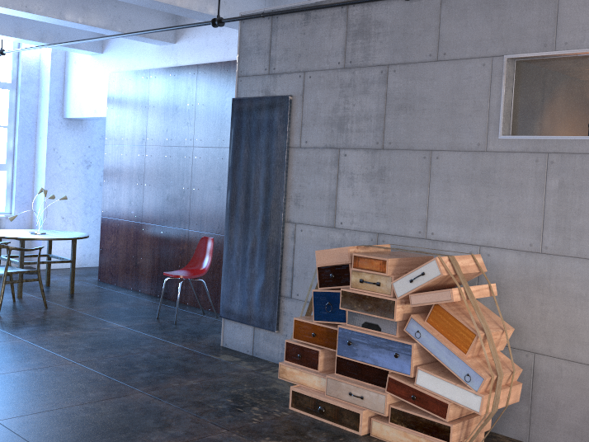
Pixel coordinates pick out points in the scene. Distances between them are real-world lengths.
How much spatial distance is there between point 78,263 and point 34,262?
3.02 m

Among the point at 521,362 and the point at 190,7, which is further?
the point at 190,7

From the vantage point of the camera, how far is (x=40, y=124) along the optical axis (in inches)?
492

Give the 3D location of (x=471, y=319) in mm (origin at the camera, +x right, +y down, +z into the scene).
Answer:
(1151, 643, 4685)

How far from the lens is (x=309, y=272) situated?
261 inches

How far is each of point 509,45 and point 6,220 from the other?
9.66 meters

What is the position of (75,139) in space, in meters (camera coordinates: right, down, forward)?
(-3.64, -1.37, 12.65)

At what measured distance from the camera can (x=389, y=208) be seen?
593 cm

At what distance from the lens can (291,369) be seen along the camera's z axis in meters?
5.71

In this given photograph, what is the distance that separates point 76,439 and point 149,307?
4697 mm

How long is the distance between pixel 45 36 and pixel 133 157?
2.16 metres

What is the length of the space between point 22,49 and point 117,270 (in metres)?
3.44

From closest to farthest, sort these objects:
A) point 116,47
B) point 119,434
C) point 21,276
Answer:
point 119,434, point 21,276, point 116,47

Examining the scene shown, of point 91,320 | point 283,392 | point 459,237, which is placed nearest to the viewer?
point 459,237

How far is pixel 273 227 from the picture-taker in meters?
6.93

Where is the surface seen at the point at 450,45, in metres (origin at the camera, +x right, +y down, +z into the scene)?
(1.19, -1.34, 5.47)

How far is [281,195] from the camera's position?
686 cm

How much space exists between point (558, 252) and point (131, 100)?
7.56m

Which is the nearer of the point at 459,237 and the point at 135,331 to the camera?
the point at 459,237

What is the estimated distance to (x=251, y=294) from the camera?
23.5 ft

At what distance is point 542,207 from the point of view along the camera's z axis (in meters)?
4.91

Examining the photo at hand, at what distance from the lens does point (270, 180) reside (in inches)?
274

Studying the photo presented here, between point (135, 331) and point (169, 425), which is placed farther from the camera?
point (135, 331)
